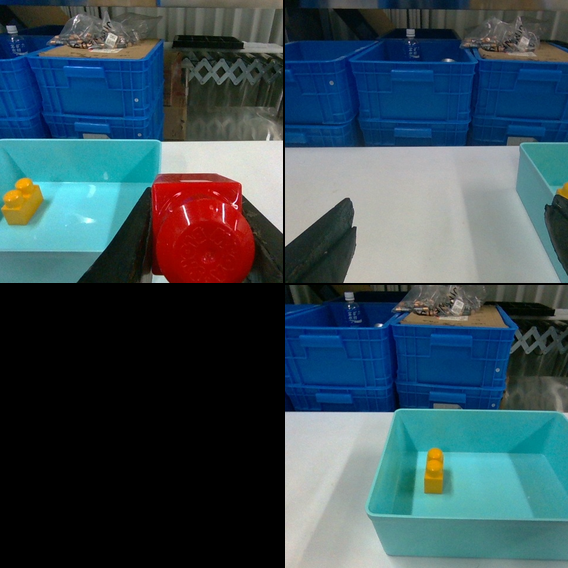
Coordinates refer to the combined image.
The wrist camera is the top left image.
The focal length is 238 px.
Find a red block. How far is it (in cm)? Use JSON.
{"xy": [196, 227], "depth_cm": 6.4}
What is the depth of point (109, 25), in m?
0.772
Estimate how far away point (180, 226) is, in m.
0.066
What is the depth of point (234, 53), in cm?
151.7
